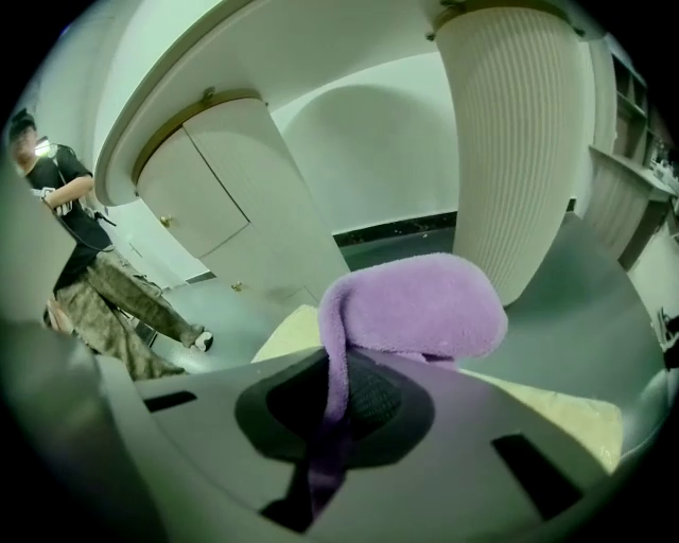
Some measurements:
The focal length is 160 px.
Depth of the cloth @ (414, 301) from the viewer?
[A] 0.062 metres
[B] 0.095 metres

B

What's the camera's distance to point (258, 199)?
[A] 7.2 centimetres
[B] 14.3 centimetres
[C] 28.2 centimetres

C

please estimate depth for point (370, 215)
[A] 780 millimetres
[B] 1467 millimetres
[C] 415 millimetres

A

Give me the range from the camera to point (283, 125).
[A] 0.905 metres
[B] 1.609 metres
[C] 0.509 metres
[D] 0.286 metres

C

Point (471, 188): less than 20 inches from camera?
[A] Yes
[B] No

A

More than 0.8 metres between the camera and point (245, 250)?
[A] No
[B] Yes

A

